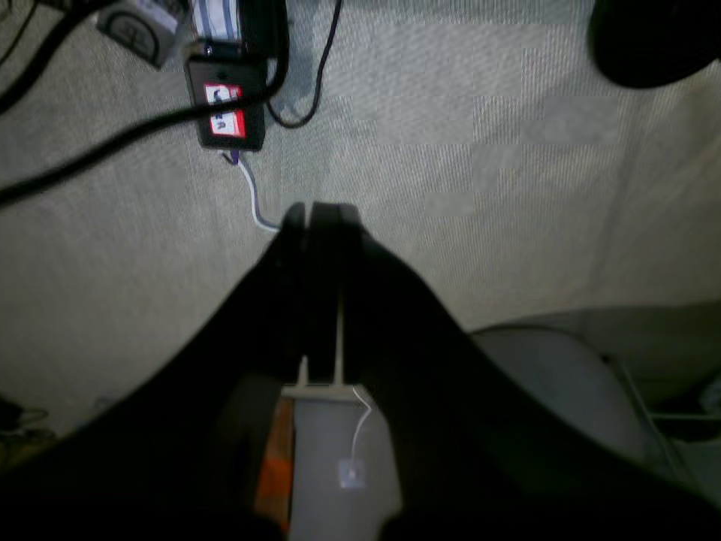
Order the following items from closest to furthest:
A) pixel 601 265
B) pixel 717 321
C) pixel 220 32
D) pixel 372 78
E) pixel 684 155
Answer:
pixel 220 32
pixel 372 78
pixel 684 155
pixel 601 265
pixel 717 321

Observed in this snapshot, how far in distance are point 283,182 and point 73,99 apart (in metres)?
0.336

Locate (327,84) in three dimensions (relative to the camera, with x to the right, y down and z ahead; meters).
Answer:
(-0.049, -0.266, 0.587)

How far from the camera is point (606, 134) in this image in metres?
0.681

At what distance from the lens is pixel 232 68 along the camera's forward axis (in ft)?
1.573

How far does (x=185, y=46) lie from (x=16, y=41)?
0.782 ft

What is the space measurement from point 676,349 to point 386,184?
3.262 ft

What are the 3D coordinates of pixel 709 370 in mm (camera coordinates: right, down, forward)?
(1016, 292, 1274)

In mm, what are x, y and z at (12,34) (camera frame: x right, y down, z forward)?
(-472, -321, 517)

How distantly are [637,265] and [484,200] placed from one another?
1.352 feet

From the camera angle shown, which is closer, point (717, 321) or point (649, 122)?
point (649, 122)

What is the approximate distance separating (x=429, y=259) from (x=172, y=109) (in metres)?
0.543

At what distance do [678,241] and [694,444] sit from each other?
0.963 m

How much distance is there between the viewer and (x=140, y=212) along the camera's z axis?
729 mm

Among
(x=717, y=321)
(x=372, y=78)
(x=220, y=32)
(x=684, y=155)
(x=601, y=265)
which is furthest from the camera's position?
(x=717, y=321)

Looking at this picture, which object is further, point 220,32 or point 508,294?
point 508,294

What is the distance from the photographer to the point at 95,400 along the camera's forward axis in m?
1.233

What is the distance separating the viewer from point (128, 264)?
0.818 m

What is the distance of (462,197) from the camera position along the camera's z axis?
74.9 cm

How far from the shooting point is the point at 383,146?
666mm

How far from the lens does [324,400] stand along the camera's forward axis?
133.0cm

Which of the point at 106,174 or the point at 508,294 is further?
the point at 508,294

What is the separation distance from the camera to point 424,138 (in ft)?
2.168
